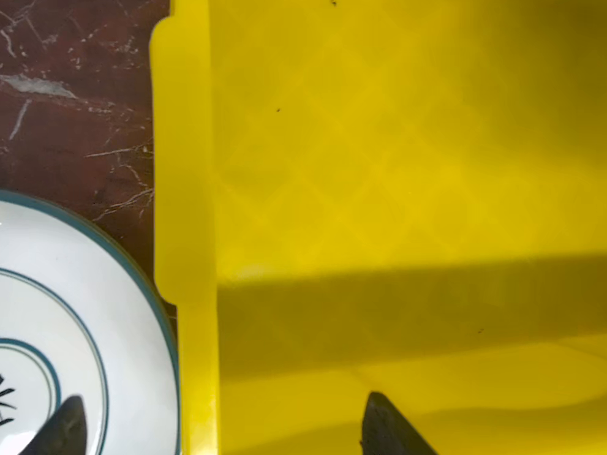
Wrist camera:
How far off is the spot at (226, 27) from whoever took this picture?
a: 222 mm
b: 473 mm
a
How far off is the spot at (363, 283) from whoever took this picture?
a: 262 mm
b: 452 mm
c: 780 mm
d: 1346 mm
a
How far off is the spot at (520, 284) from whoever took this picture?
a: 308 mm
b: 564 mm
a
